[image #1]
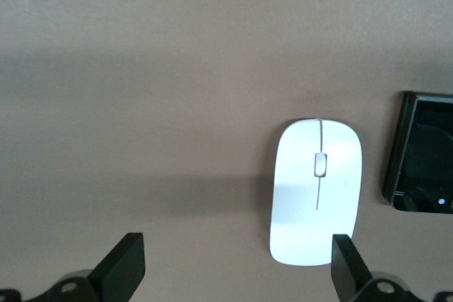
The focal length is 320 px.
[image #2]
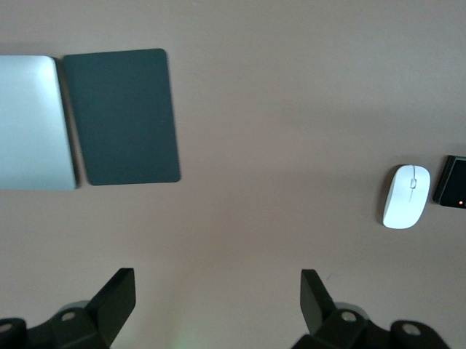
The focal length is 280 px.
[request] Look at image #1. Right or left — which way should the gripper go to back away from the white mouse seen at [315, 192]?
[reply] left
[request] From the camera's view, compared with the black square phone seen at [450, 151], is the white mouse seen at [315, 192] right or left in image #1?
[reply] left
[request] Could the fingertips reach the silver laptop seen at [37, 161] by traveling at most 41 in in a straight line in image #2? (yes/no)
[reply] Yes
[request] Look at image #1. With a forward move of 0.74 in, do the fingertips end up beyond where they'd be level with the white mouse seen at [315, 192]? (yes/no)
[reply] No
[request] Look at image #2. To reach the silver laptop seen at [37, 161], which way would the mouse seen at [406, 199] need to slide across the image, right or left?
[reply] left
